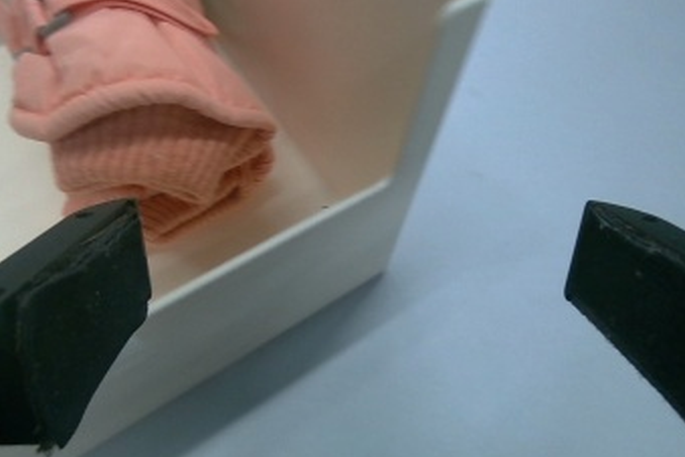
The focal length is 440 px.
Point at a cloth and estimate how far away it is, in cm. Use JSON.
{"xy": [134, 114], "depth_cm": 14.7}
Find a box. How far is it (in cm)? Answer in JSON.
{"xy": [346, 235], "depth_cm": 15.5}
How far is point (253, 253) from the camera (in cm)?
12.7
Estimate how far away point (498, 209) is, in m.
0.243
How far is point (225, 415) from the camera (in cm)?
18.5
